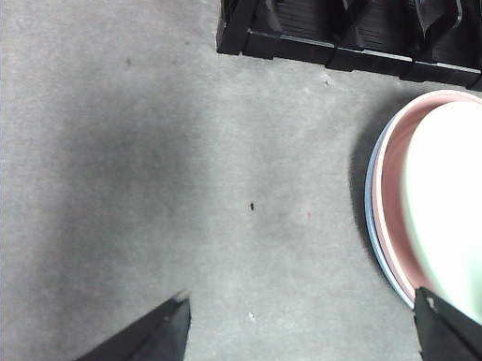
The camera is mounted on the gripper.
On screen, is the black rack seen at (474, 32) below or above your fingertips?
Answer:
The black rack seen at (474, 32) appears above the fingertips in the photo.
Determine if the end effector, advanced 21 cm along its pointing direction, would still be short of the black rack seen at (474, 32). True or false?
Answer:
true
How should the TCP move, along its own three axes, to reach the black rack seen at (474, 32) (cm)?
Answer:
You'd move 16 cm to the right, 8 cm up and 33 cm forward.
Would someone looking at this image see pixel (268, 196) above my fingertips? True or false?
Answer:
True.
